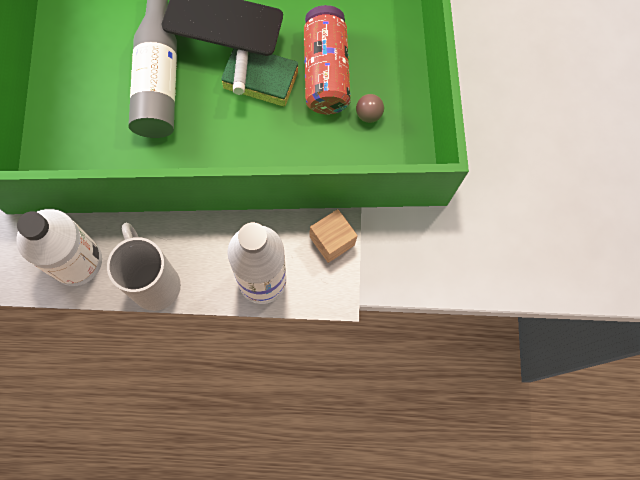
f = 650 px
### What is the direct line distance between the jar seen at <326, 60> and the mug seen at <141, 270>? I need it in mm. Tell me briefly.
~377mm

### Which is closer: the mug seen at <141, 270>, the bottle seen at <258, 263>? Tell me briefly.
I'd say the bottle.

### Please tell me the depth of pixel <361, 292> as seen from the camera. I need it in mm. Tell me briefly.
That's 860mm.

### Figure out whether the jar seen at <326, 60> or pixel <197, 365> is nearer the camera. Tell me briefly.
It's the jar seen at <326, 60>.

